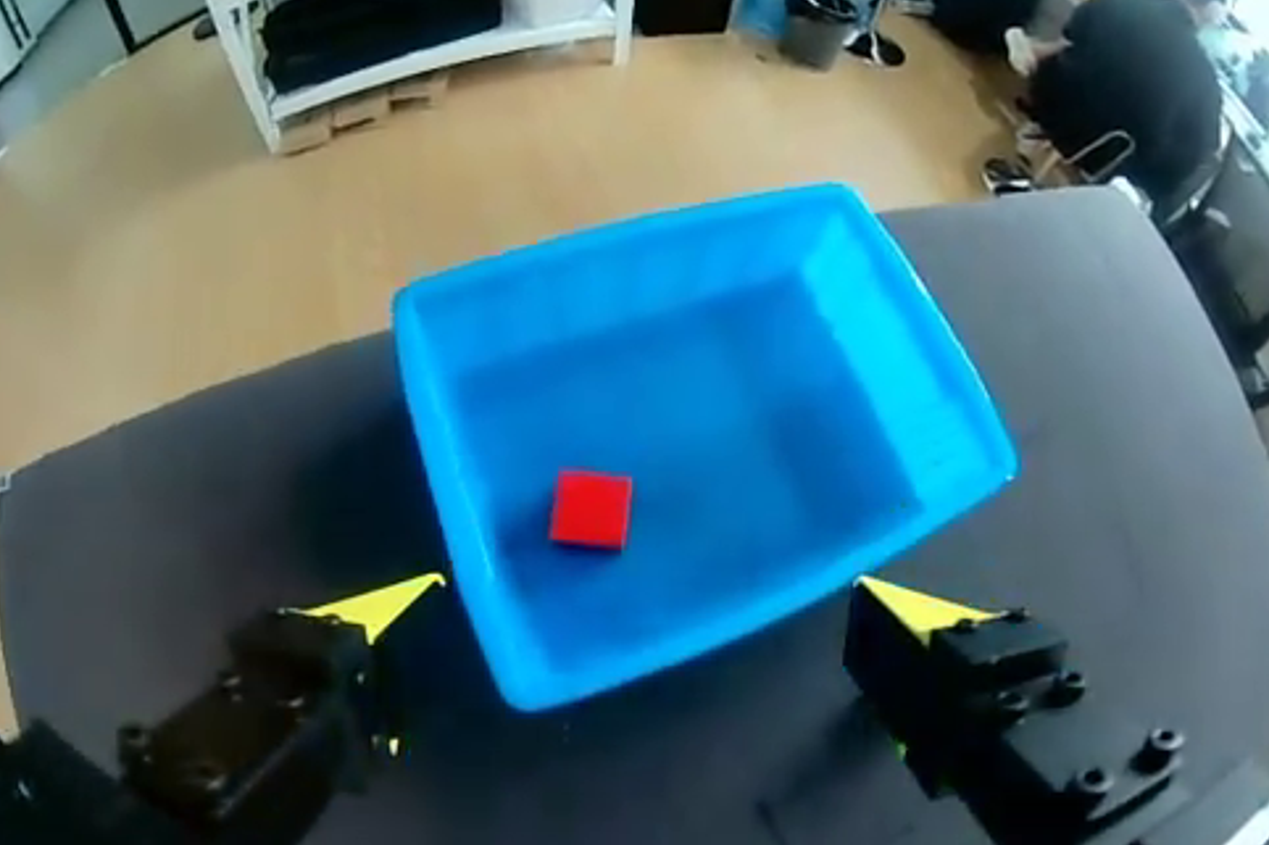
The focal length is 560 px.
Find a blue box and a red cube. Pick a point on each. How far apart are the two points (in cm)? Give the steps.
Blue box: pixel (938, 380), depth ≈ 23.4 cm
Red cube: pixel (591, 509), depth ≈ 21.5 cm
Offset across the image ≈ 16.6 cm
Depth offset = 23.4 − 21.5 = 1.9 cm
Distance = √(offset across the image² + depth offset²) = √(16.6² + 1.9²) = 16.7 cm
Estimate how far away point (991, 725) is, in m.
0.053
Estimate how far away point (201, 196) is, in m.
1.194
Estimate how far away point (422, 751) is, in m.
0.194
